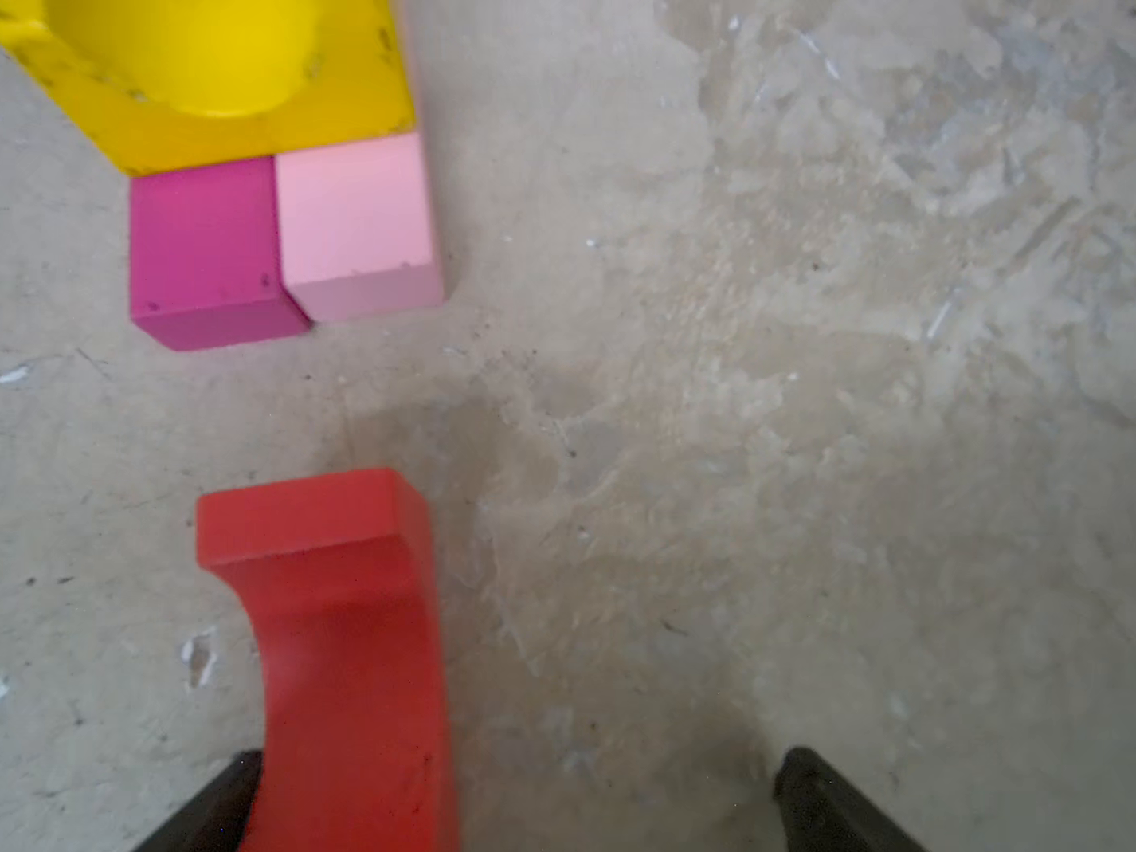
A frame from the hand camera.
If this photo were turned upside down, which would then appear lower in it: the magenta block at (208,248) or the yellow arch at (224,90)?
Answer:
the yellow arch
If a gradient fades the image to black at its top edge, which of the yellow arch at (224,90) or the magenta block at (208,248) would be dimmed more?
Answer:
the yellow arch
